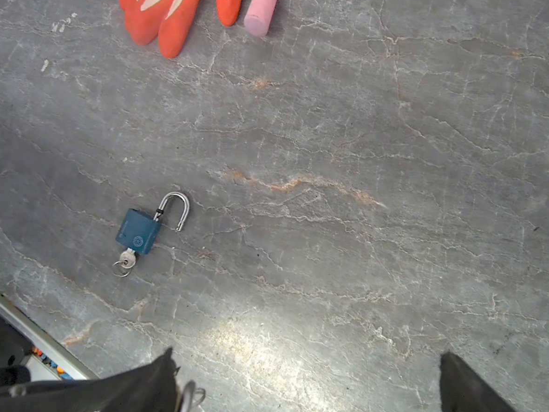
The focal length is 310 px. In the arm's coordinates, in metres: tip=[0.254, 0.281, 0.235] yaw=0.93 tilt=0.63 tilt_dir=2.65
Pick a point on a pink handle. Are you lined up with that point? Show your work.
Pink handle: pixel (259, 14)
Going straight down, the gripper lands at: (327, 285)
Offset right in the picture ≈ -0.063 m
Offset up in the picture ≈ 0.255 m
Picture right, in the arm's axes = (cos(yaw), sin(yaw)) = (cos(0.93), sin(0.93)) = (0.598, 0.802)
Picture up, in the arm's axes = (-sin(yaw), cos(yaw)) = (-0.802, 0.598)
Move = offset right × picture right + offset up × picture up = -0.063 × (0.598, 0.802) + 0.255 × (-0.802, 0.598) = (-0.242, 0.102) m
New position = tip + move = (0.254, 0.281) + (-0.242, 0.102) = (0.012, 0.383) m
Distance to move = √((-0.242)² + 0.102²) = 0.263 m
Lined up (within 0.02 m)? 0.263 ≥ 0.02, so no
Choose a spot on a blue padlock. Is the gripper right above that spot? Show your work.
Blue padlock: pixel (139, 231)
Going straight down, the gripper lands at: (327, 285)
Offset right in the picture ≈ -0.198 m
Offset up in the picture ≈ 0.053 m
Picture right, in the arm's axes = (cos(yaw), sin(yaw)) = (cos(0.93), sin(0.93)) = (0.598, 0.802)
Picture up, in the arm's axes = (-sin(yaw), cos(yaw)) = (-0.802, 0.598)
Move = offset right × picture right + offset up × picture up = -0.198 × (0.598, 0.802) + 0.053 × (-0.802, 0.598) = (-0.161, -0.127) m
New position = tip + move = (0.254, 0.281) + (-0.161, -0.127) = (0.093, 0.154) m
Distance to move = √((-0.161)² + (-0.127)²) = 0.205 m
Lined up (within 0.02 m)? 0.205 ≥ 0.02, so no
